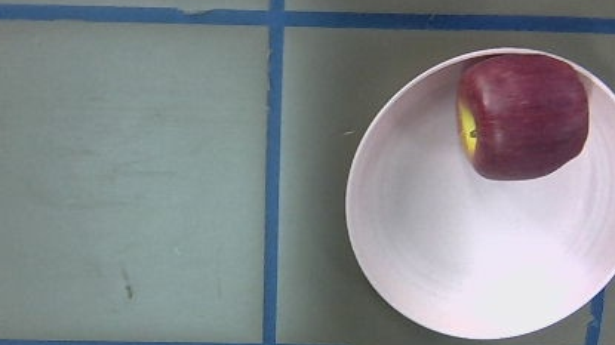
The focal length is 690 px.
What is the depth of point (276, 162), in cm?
47.4
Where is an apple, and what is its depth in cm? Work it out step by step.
Pixel: (520, 101)
Edge pixels: (458, 116), (587, 116)
Apparent size = 587 - 458 = 129 px
True size ≈ 7.4 cm
Depth = focal length * true size / apparent size = 690 * 7.4 / 129 = 39.6 cm
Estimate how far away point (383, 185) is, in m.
0.468
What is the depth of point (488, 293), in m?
0.491
